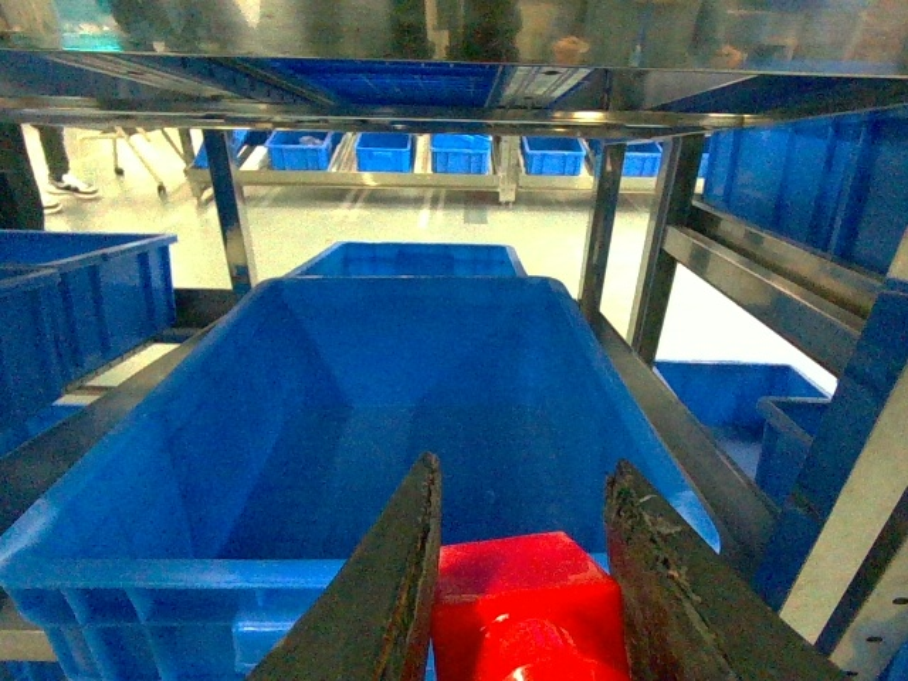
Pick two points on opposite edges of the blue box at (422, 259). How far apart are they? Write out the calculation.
Real span: about 33.4 cm
Edges: (312, 259), (518, 259)
Span in pixels = 518 - 312 = 206 px
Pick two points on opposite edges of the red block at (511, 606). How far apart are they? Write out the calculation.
Real span: about 2.8 cm
Edges: (433, 606), (620, 606)
Span in pixels = 620 - 433 = 187 px
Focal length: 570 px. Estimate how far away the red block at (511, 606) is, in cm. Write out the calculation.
Distance from the camera = focal length * real span / span in pixels = 570 * 2.8 / 187 = 8.5 cm
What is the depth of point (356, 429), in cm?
65.0
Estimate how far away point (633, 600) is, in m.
0.08
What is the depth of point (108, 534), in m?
0.30
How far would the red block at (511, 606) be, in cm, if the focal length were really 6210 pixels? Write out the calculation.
Distance from the camera = focal length * real span / span in pixels = 6210 * 2.8 / 187 = 93.0 cm
